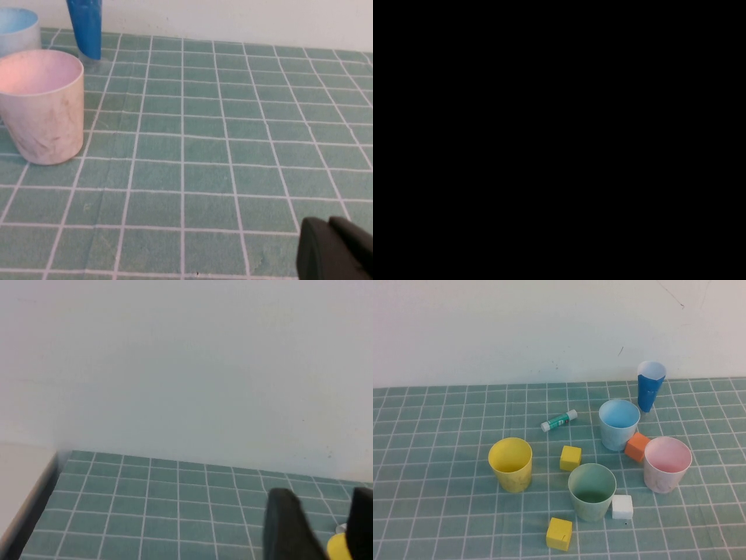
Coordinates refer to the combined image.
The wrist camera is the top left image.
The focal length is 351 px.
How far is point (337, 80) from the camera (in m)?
0.479
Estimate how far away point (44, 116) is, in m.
0.267
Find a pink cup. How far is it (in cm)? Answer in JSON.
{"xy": [42, 105], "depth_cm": 25.9}
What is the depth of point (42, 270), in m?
0.243
